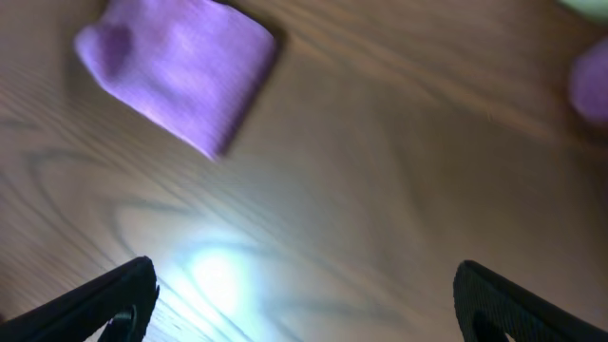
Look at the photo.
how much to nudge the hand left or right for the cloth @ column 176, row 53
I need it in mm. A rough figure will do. 113 millimetres to the left.
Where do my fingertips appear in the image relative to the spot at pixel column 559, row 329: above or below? Above.
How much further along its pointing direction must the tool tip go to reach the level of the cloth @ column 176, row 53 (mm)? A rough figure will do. 219 millimetres.
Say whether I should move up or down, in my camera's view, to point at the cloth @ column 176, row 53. Up.
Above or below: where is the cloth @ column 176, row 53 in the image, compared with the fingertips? Above.
